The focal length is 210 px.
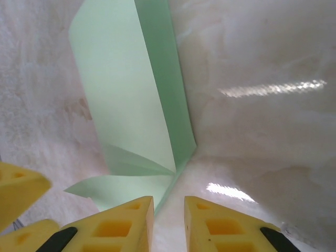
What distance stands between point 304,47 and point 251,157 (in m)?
0.048

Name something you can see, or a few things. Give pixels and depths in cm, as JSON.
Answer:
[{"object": "paper", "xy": [126, 100], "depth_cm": 13.7}]

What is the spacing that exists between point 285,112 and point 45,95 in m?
0.248

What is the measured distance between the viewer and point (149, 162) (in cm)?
13.6

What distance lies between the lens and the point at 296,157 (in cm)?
8.0

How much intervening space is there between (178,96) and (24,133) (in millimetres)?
323

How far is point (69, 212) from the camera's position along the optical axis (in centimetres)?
26.2

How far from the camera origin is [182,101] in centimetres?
11.0

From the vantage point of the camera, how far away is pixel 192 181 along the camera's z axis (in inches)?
4.61

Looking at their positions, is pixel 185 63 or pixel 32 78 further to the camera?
pixel 32 78

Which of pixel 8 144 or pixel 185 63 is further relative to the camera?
pixel 8 144

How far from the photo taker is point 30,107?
28.5cm

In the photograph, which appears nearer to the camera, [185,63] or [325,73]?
[325,73]

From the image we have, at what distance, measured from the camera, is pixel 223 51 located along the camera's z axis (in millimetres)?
91

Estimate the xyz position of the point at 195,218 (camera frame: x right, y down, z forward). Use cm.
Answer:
(0.9, 3.0, 7.0)

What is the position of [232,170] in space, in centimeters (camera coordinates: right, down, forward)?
(3.1, 2.0, 9.9)

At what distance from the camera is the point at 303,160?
0.258 ft

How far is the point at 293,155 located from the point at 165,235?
10.2 centimetres
